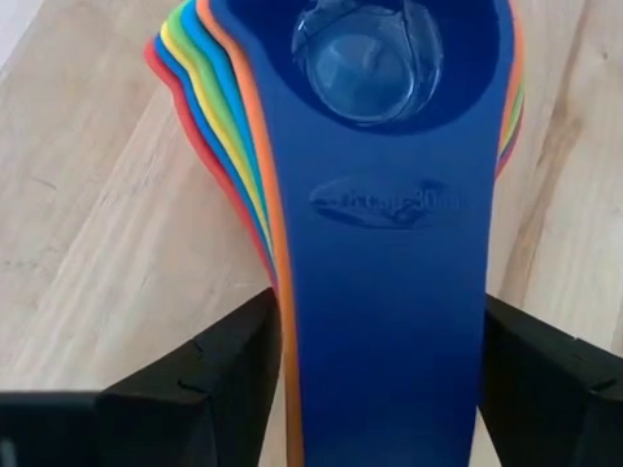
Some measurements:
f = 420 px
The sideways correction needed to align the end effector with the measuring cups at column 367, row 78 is 0.3cm left.
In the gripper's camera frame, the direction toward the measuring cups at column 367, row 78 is up.
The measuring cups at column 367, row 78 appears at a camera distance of 8.6cm.
